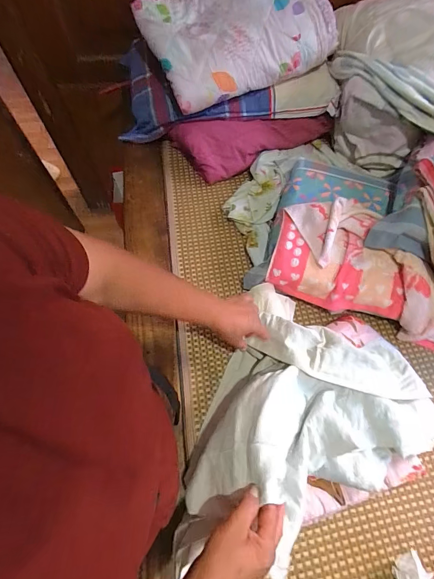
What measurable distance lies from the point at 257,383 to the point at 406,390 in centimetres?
30.6

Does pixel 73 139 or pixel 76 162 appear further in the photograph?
pixel 76 162

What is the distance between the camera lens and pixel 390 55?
692mm

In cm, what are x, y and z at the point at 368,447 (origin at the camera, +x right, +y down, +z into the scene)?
(27.4, 28.1, 55.7)

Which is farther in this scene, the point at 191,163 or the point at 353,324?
the point at 191,163

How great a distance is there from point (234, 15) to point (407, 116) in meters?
0.49

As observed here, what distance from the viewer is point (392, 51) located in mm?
684

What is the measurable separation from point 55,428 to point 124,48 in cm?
112.3

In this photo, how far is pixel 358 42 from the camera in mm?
757

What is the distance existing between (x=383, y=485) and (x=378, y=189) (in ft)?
2.04

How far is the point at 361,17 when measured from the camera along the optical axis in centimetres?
77.2

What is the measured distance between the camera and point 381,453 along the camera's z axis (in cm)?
55.7

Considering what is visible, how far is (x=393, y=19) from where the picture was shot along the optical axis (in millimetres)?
700

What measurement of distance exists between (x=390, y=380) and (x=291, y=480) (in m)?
0.26

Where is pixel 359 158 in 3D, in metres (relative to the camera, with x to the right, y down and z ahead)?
(0.403, -0.370, 0.825)

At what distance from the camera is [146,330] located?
664 millimetres

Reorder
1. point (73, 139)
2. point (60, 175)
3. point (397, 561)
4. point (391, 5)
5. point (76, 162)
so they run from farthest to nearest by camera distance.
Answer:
point (60, 175) > point (76, 162) > point (73, 139) > point (391, 5) > point (397, 561)

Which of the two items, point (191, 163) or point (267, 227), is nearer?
point (267, 227)

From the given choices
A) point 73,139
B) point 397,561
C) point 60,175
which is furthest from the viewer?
point 60,175

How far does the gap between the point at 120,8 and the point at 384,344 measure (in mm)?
1119

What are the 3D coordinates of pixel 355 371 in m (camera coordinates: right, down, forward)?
(0.252, 0.148, 0.556)

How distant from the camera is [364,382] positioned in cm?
56.0

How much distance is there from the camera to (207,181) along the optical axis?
854 mm
